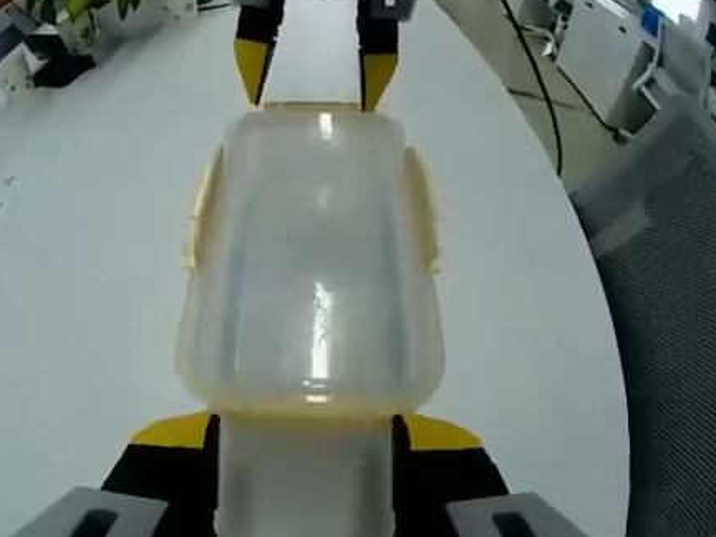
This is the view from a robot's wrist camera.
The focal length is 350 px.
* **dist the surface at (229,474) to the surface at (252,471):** 1.3 centimeters
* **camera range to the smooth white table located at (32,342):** 17.1 centimeters
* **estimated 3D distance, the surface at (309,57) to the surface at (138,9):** 33.0 centimeters
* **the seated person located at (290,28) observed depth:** no seated person visible
